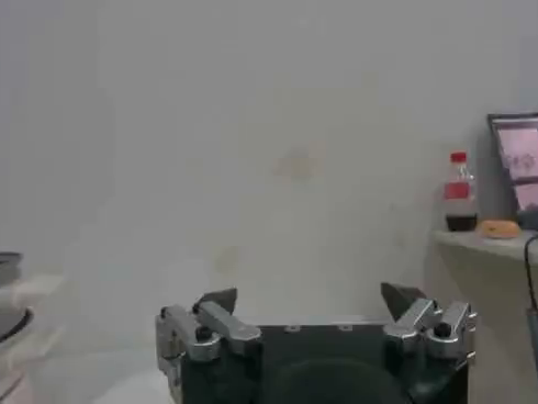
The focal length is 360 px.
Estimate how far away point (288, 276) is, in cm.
74.9
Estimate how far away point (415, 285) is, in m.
0.813
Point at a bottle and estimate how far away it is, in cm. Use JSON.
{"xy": [460, 186], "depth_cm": 74.5}
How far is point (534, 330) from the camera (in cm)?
49.8
